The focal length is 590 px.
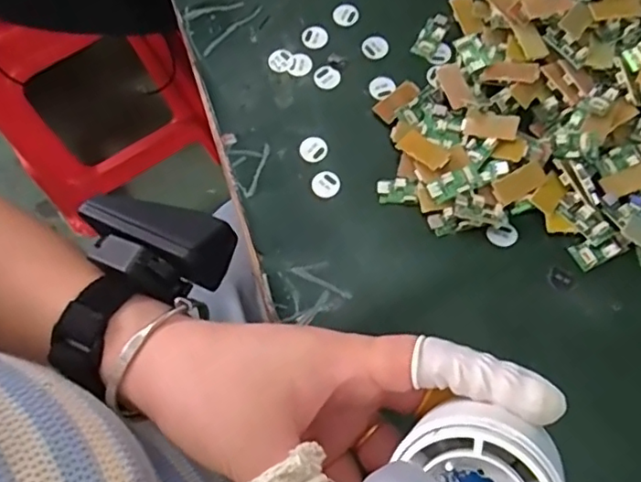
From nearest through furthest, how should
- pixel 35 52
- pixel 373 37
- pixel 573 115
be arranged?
1. pixel 573 115
2. pixel 373 37
3. pixel 35 52

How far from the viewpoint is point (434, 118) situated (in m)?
0.364

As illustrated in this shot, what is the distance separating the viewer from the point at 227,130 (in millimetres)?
371

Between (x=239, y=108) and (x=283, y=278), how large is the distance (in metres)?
0.118

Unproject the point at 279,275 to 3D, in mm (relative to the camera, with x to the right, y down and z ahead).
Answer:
(-23, 20, 335)

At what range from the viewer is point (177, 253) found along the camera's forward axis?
0.830 ft

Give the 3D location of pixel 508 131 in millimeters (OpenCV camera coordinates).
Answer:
(111, -65, 348)

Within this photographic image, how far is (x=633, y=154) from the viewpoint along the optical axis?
35.1cm

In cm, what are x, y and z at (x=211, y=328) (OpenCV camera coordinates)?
(-4.5, 3.6, 24.4)

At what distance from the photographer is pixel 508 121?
13.76 inches

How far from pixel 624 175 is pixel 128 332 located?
0.952 feet

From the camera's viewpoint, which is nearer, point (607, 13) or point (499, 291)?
point (499, 291)

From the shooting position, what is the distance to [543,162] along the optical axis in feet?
1.144

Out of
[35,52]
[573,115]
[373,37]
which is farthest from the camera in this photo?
[35,52]

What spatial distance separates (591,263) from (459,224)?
7.4 cm

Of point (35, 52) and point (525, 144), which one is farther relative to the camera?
point (35, 52)

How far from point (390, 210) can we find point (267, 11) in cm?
16.8

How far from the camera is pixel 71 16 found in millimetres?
878

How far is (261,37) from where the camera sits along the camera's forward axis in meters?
0.396

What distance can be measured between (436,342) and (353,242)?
127 millimetres

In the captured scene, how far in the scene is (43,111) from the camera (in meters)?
0.933

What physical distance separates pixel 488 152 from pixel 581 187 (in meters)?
0.056
